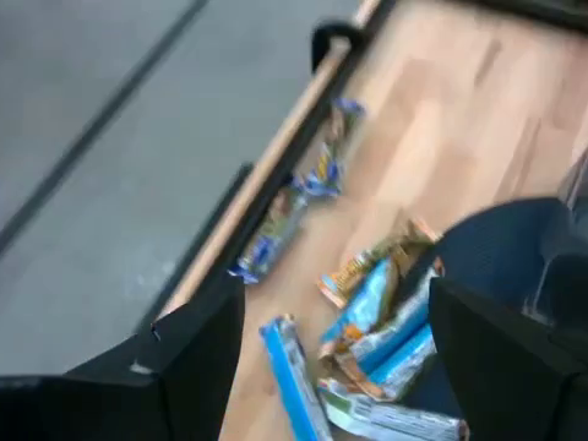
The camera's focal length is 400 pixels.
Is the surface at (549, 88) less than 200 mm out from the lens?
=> No
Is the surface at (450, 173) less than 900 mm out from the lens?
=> Yes
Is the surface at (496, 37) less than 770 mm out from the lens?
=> Yes
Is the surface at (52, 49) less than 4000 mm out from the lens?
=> Yes
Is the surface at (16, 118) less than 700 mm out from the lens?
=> No
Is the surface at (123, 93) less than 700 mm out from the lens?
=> No
